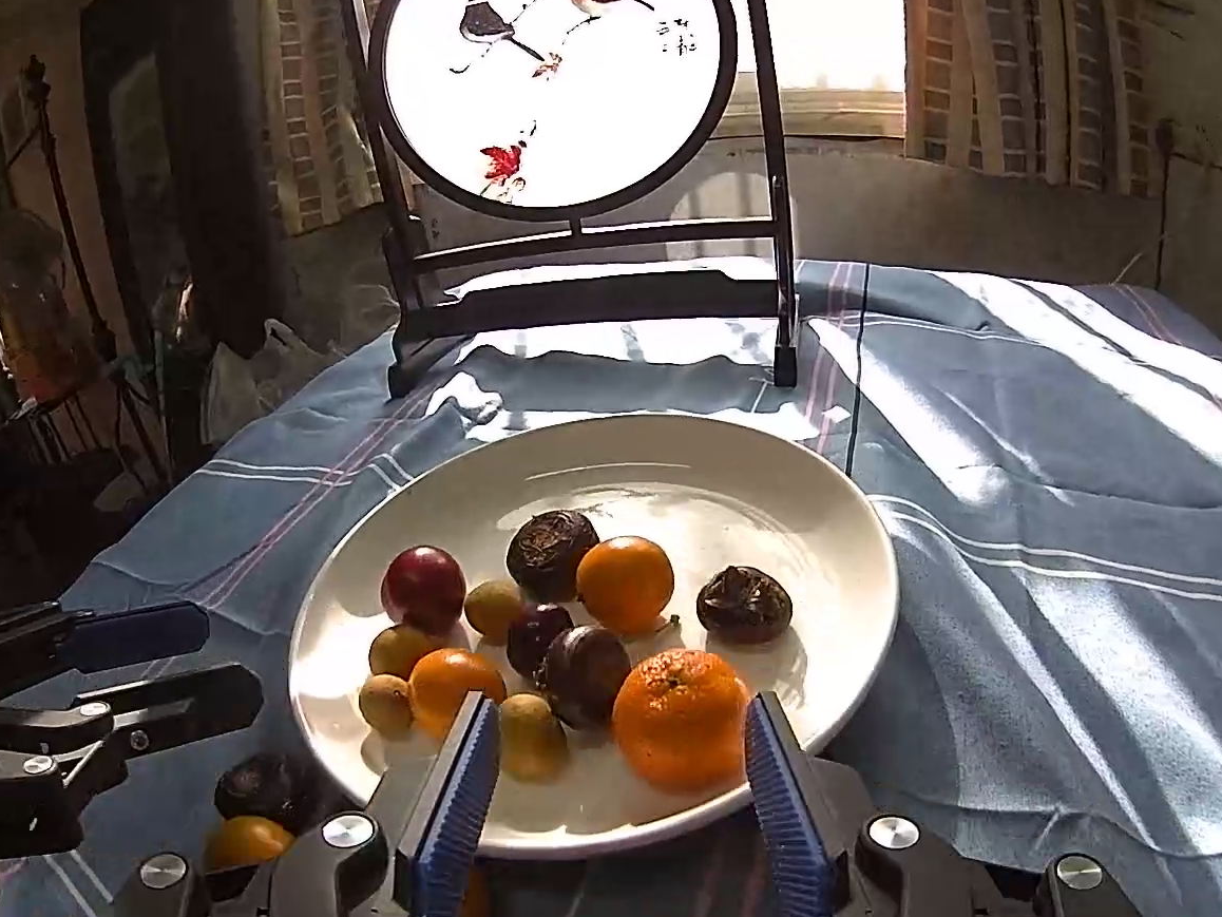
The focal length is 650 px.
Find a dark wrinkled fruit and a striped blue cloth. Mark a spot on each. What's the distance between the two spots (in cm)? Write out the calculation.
Dark wrinkled fruit: pixel (740, 605), depth ≈ 24.6 cm
Striped blue cloth: pixel (1162, 656), depth ≈ 20.8 cm
Difference in the image plane ≈ 19.1 cm
Depth difference = 24.6 - 20.8 = 3.8 cm
Straight-line distance = √(difference in the image plane² + depth difference²) = √(19.1² + 3.8²) = 19.5 cm
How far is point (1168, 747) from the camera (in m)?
0.175
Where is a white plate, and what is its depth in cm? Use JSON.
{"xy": [723, 495], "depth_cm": 32.5}
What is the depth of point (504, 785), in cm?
21.5
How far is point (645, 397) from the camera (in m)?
0.474
